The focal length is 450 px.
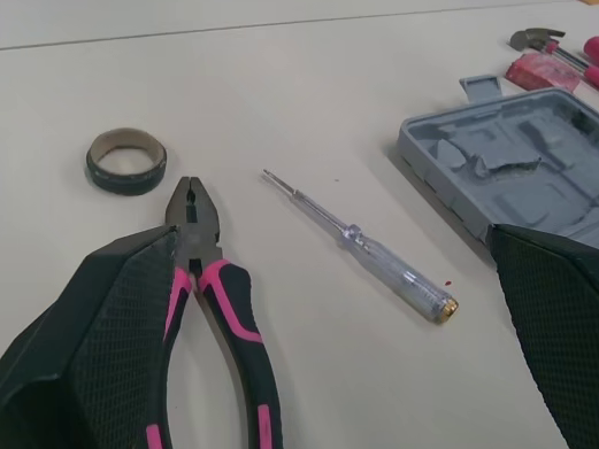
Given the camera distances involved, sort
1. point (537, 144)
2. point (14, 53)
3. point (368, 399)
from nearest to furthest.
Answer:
point (368, 399) → point (14, 53) → point (537, 144)

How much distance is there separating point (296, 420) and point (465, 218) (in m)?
0.153

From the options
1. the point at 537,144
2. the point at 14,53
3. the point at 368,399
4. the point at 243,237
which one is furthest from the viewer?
the point at 537,144

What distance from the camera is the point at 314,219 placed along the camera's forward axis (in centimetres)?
24.1

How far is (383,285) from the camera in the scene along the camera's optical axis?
224 millimetres

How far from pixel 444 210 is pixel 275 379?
0.154 m

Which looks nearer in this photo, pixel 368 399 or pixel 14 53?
pixel 368 399

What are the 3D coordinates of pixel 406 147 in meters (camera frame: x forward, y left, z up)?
(0.285, -0.068, 0.049)

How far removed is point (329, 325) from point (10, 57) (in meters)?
0.250

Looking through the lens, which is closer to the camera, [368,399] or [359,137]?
[368,399]

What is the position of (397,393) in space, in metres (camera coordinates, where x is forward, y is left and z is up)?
(0.189, -0.040, -0.069)

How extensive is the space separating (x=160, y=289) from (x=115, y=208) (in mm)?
141

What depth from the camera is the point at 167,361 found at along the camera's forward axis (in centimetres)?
16.8

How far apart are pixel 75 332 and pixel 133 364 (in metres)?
0.017

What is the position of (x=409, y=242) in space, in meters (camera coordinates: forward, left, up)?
(0.245, -0.060, -0.010)

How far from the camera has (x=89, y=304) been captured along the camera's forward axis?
2.55 inches

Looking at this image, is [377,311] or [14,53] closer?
[377,311]

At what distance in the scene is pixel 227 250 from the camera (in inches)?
8.45

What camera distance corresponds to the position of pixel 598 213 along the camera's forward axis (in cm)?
29.0

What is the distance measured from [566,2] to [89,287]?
742 millimetres

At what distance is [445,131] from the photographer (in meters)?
0.308

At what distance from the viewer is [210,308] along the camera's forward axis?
189 mm

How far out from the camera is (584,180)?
316mm
